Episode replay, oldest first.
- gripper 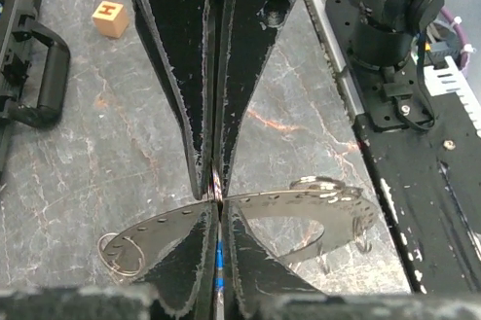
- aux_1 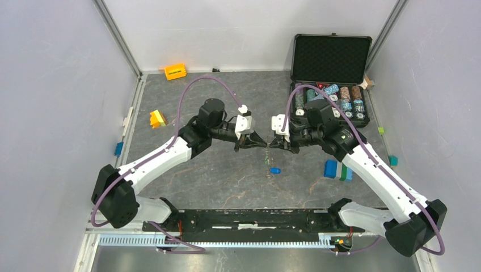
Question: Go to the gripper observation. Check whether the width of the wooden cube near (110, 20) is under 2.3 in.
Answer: Yes.

